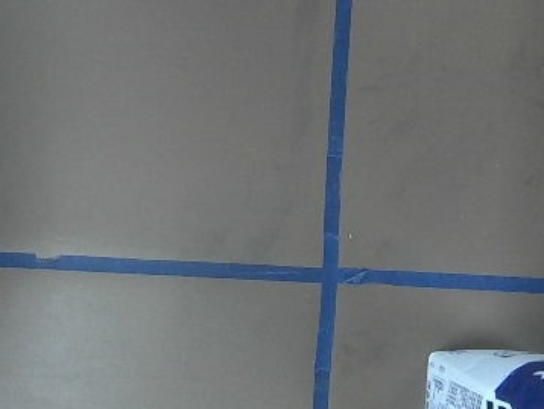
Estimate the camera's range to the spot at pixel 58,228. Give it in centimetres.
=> 45.4 centimetres
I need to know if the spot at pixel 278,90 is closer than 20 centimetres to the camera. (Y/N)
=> N
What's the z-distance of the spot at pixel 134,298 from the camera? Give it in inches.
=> 17.8 inches
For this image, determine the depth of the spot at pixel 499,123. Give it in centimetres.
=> 45.3 centimetres
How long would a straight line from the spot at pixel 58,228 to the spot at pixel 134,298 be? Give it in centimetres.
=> 6.6 centimetres
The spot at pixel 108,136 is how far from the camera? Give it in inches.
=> 17.9 inches
